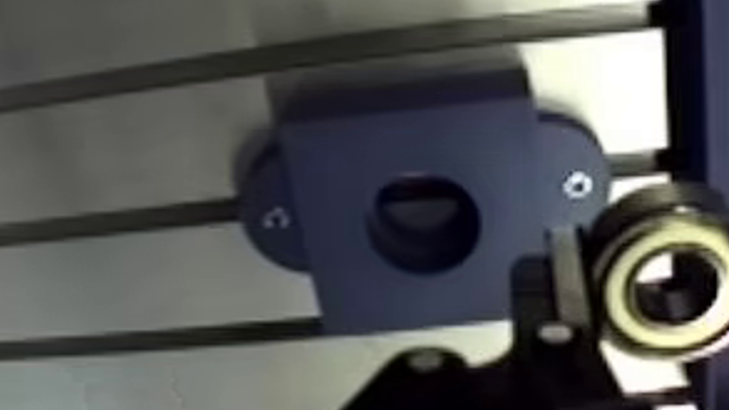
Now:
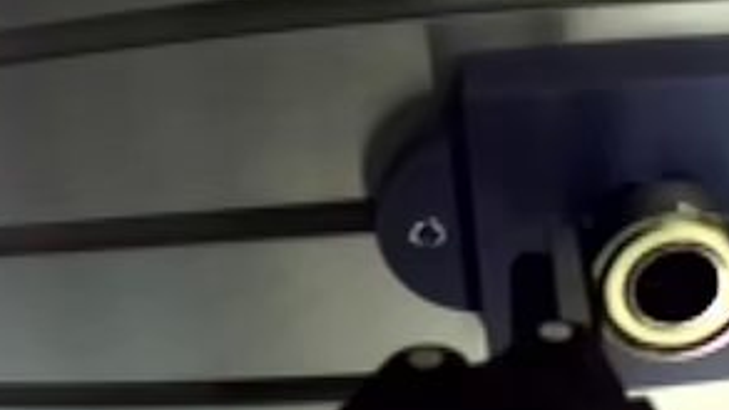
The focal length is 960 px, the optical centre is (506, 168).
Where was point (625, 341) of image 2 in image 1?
moved
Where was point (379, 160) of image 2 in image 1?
[242, 170]
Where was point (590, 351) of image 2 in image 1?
on the gripper
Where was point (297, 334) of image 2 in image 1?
[196, 295]
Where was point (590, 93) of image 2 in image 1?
[359, 121]
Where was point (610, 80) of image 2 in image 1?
[373, 112]
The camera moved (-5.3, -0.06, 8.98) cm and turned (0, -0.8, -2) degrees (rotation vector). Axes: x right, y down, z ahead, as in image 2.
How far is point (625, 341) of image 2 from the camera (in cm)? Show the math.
In image 1: it moved, so can't triangulate
Depth ≈ 17.8 cm
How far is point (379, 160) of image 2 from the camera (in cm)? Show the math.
In image 1: (242, 170)
Lens distortion: too large to triangulate
Depth ≈ 21.1 cm
